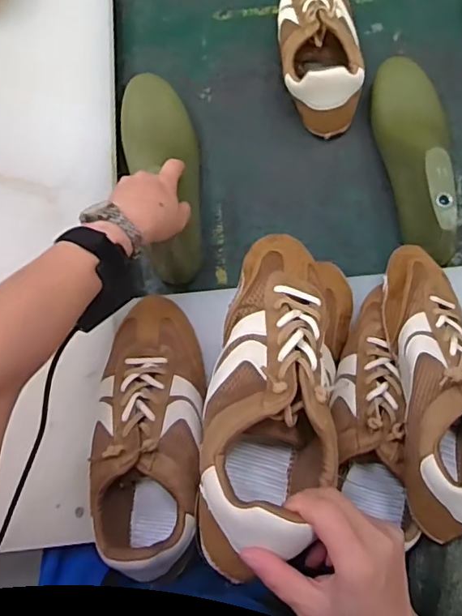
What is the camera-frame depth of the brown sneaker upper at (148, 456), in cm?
51.4
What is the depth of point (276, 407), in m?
0.368
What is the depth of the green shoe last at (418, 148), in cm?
62.9
